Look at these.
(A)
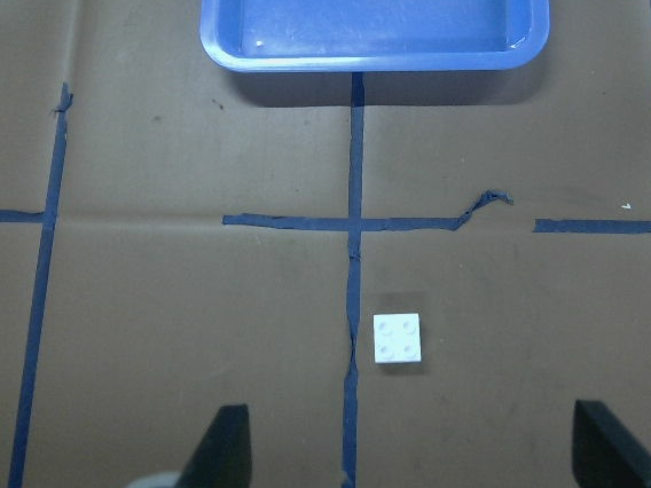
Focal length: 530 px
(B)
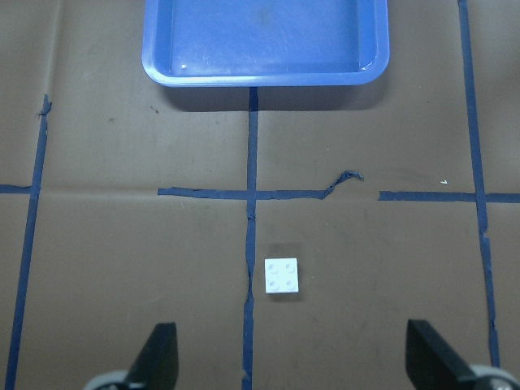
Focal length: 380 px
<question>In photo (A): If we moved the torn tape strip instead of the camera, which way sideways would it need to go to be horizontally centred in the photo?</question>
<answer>Right.</answer>
